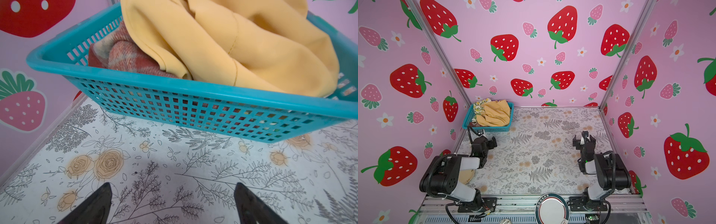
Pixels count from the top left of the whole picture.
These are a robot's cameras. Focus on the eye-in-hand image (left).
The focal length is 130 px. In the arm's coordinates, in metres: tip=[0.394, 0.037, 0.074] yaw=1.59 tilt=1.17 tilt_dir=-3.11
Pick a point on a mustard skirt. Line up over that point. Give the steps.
Mustard skirt: at (232, 42)
Going straight down, the gripper lands at: (175, 204)
Offset right in the picture ~ 0.056 m
Offset up in the picture ~ 0.097 m
Picture right, in the arm's axes = (cos(yaw), sin(yaw)) = (cos(1.59), sin(1.59)) = (-0.019, 1.000)
Picture up, in the arm's axes = (-sin(yaw), cos(yaw)) = (-1.000, -0.019)
Move = offset right * picture right + offset up * picture up = 0.056 * (-0.019, 1.000) + 0.097 * (-1.000, -0.019) = (-0.098, 0.054) m
Goal = tip + move = (0.394, 0.037) + (-0.098, 0.054) = (0.296, 0.091) m
Distance to move = sqrt((-0.098)**2 + 0.054**2) = 0.112 m
Lined up already (within 0.02 m)? 0.112 >= 0.02, so no
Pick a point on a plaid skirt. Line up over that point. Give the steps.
Plaid skirt: at (126, 56)
Going straight down, the gripper lands at: (175, 204)
Offset right in the picture ~ -0.043 m
Offset up in the picture ~ 0.098 m
Picture right, in the arm's axes = (cos(yaw), sin(yaw)) = (cos(1.59), sin(1.59)) = (-0.019, 1.000)
Picture up, in the arm's axes = (-sin(yaw), cos(yaw)) = (-1.000, -0.019)
Move = offset right * picture right + offset up * picture up = -0.043 * (-0.019, 1.000) + 0.098 * (-1.000, -0.019) = (-0.097, -0.045) m
Goal = tip + move = (0.394, 0.037) + (-0.097, -0.045) = (0.297, -0.008) m
Distance to move = sqrt((-0.097)**2 + (-0.045)**2) = 0.107 m
Lined up already (within 0.02 m)? 0.107 >= 0.02, so no
